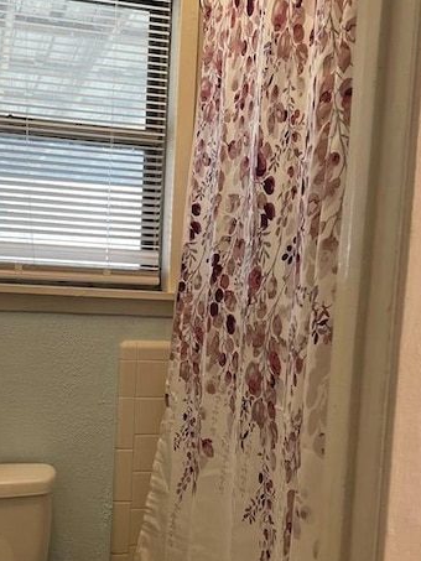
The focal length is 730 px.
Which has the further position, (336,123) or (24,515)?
(24,515)

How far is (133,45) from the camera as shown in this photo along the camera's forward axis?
7.17 ft

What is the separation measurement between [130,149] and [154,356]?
2.00 ft

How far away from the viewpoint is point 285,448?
3.80 ft

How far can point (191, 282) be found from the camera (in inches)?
72.9

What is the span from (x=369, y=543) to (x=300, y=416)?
35 centimetres

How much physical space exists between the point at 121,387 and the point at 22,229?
529 mm

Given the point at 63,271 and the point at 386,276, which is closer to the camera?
the point at 386,276

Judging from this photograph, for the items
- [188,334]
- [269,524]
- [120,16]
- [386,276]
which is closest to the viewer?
[386,276]

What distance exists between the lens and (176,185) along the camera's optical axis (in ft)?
7.07

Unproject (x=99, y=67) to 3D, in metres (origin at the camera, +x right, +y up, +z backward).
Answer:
(-0.32, 0.60, -2.16)

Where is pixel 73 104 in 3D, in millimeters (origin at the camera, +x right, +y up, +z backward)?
(-391, 494, -2134)

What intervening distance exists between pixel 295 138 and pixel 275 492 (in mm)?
605

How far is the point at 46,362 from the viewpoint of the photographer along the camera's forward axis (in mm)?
2043

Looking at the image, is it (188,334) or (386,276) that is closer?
(386,276)

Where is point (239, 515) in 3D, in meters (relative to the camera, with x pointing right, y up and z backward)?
(0.06, -0.46, -1.39)

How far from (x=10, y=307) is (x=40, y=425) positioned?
1.13 ft

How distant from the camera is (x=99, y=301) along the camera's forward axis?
2080 mm

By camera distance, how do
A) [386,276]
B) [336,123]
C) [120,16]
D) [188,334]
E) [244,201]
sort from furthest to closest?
[120,16] → [188,334] → [244,201] → [336,123] → [386,276]

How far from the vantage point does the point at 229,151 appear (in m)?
1.64

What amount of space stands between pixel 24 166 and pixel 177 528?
1.09m

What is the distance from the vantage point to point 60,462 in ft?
6.72

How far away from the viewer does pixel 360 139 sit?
813 mm
